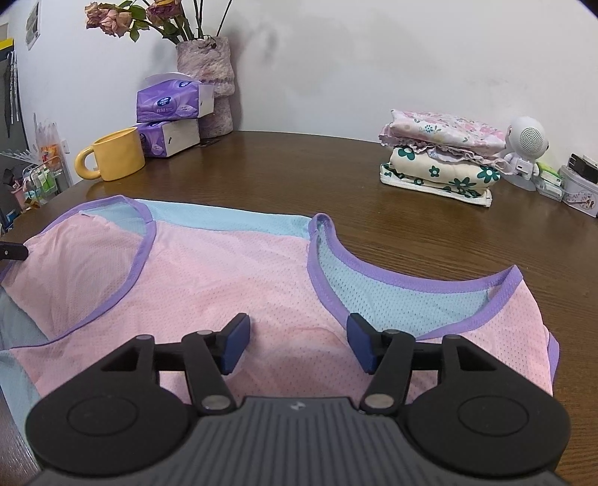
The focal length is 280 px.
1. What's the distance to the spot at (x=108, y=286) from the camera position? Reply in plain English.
It's 7.8 inches away.
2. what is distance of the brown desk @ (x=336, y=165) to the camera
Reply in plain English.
It's roughly 16.0 inches from the lens.
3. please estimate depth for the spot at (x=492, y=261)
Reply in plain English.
Roughly 8.7 inches.
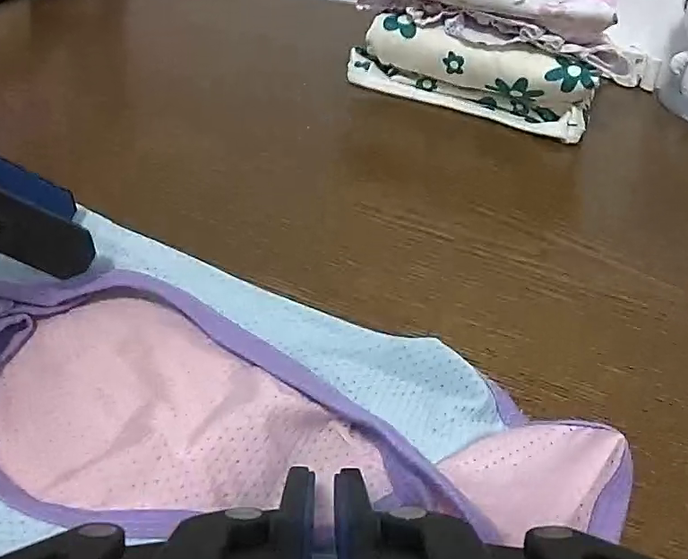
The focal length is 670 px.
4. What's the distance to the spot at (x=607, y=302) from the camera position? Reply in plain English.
It's 10.7 inches away.
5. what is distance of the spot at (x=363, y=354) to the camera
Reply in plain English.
It's roughly 8.6 inches from the lens.
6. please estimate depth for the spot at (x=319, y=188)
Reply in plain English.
Roughly 12.5 inches.
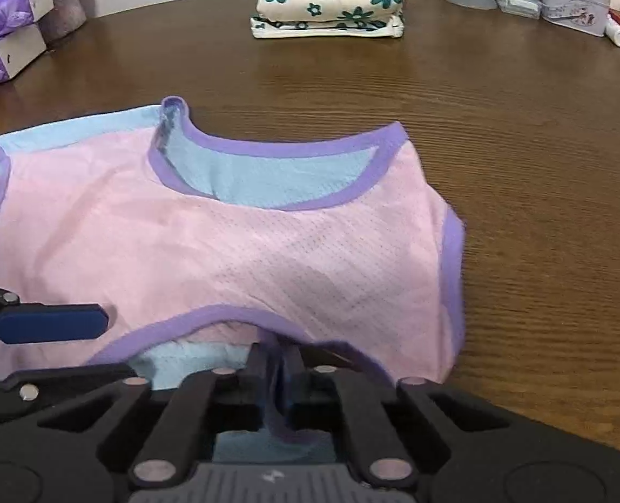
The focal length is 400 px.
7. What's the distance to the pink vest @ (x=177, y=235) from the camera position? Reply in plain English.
It's 8.4 inches away.
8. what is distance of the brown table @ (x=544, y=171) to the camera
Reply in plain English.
It's roughly 9.3 inches from the lens.
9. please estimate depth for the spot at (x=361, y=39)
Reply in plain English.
Roughly 14.4 inches.
